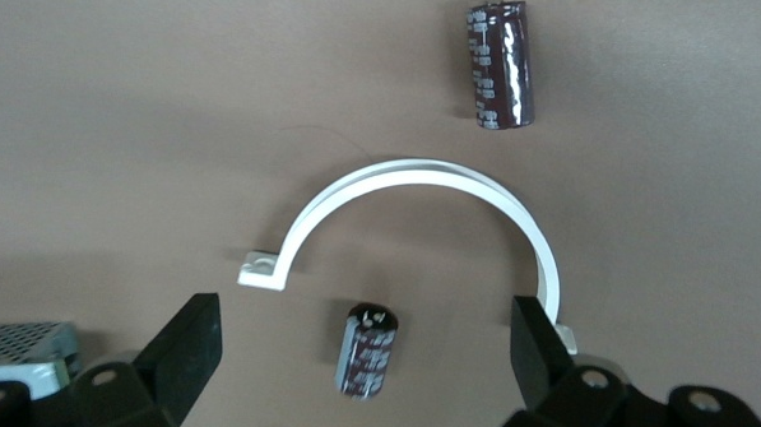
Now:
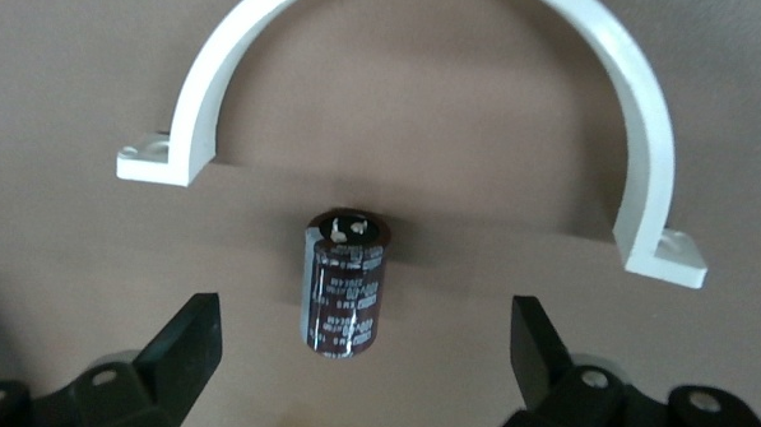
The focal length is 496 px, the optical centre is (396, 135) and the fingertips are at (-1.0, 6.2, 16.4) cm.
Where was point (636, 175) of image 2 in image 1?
[540, 292]
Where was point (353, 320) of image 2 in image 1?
[373, 375]
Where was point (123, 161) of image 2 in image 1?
[244, 272]
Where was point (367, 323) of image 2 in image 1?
[380, 377]
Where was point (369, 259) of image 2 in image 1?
[386, 338]
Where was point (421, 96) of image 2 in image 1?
[423, 244]
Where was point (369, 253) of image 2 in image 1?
[387, 334]
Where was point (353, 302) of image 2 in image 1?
[375, 364]
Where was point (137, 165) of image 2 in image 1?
[252, 275]
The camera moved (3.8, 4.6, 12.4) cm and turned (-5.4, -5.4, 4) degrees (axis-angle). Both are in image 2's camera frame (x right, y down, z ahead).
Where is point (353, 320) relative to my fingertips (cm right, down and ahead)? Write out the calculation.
In image 1: (373, 375)
Lens distortion: small
Without the rotation = (373, 375) rotated by (5.4, 5.4, -4) degrees = (434, 319)
Disparity in x = 434 - 353 = 81 px
Pixels from centre = 434 - 396 = 38 px
Depth = (focal length * move right - pixels from centre * move ahead) / disparity = (496 * 3.8 - 38 * 12.4) / 81 = (1884.8 - 471.2) / 81 = 1413.6 / 81 = 17.5 cm
Right of the camera = (x - centre x) * depth / focal length = (353 - 396) * 17.5 / 496 = -1.5 cm
Down from the camera = (y - centre y) * depth / focal length = (320 - 135) * 17.5 / 496 = 6.5 cm
Offset = (right, down, depth) - fingertips = (-1.5, 6.5, 17.5) - (-1.0, 6.2, 16.4) = (-0.5, 0.3, 1.1) cm
If I closed now, would that point be between the fingertips? maybe
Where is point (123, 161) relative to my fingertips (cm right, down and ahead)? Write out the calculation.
In image 1: (244, 272)
Lens distortion: small
Without the rotation = (244, 272) rotated by (5.4, 5.4, -4) degrees = (304, 228)
Disparity in x = 304 - 123 = 181 px
Pixels from centre = 304 - 396 = -92 px
Depth = (focal length * move right - pixels from centre * move ahead) / disparity = (496 * 3.8 - (-92) * 12.4) / 181 = (1884.8 - (-1140.8)) / 181 = 3025.6 / 181 = 16.7 cm
Right of the camera = (x - centre x) * depth / focal length = (123 - 396) * 16.7 / 496 = -9.2 cm
Down from the camera = (y - centre y) * depth / focal length = (161 - 135) * 16.7 / 496 = 0.9 cm
Offset = (right, down, depth) - fingertips = (-9.2, 0.9, 16.7) - (-1.0, 6.2, 16.4) = (-8.2, -5.3, 0.3) cm
If I closed now, would that point be between the fingertips? no
